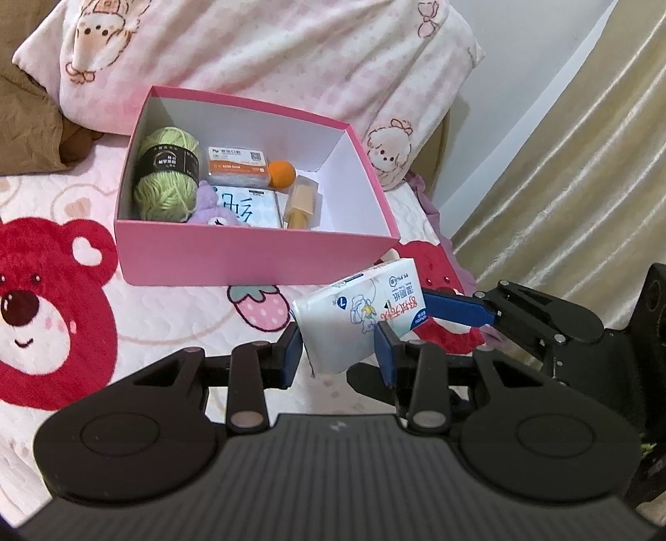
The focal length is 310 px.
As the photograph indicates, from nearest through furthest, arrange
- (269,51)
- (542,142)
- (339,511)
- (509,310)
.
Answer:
(339,511)
(509,310)
(269,51)
(542,142)

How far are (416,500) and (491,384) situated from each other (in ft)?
0.144

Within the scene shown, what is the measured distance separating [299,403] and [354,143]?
1.099ft

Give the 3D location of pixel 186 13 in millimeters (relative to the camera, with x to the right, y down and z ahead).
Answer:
(-171, -276, 241)

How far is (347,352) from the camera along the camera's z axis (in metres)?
0.151

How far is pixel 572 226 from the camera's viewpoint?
23.38 inches

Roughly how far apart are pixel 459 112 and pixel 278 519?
0.906 m

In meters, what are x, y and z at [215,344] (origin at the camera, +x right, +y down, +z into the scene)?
(-0.118, 0.087, 0.281)

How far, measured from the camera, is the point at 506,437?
4.9 centimetres

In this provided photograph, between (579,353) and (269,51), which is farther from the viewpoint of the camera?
(269,51)

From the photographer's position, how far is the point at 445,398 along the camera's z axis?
69 mm

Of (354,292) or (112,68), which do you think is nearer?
(354,292)

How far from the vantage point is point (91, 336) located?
21.6 cm

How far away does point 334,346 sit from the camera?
0.149 m

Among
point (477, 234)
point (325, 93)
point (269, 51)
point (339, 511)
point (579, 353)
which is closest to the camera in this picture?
point (339, 511)

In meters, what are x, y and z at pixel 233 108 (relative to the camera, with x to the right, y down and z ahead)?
(-0.129, -0.185, 0.344)

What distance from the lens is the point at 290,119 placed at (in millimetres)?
387

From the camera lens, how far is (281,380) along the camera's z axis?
3.85 inches

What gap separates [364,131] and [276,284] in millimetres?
274

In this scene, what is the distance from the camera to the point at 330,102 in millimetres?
410

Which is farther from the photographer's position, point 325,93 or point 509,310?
point 325,93

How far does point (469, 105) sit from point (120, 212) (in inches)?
33.26

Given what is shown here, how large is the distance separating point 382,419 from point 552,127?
32.55 inches
